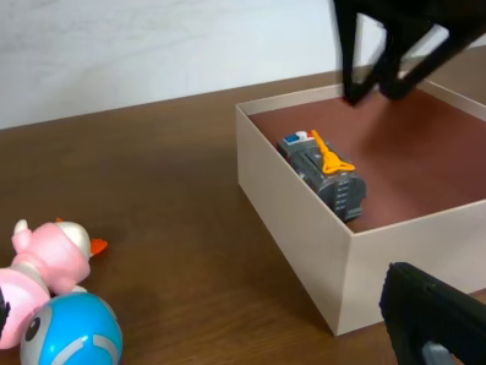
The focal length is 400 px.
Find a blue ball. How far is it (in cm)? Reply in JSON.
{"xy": [71, 334], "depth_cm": 22.0}
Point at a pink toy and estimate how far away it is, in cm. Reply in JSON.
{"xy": [50, 266], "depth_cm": 29.8}
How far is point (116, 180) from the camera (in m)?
0.454
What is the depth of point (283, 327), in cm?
27.5
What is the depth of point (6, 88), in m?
0.577
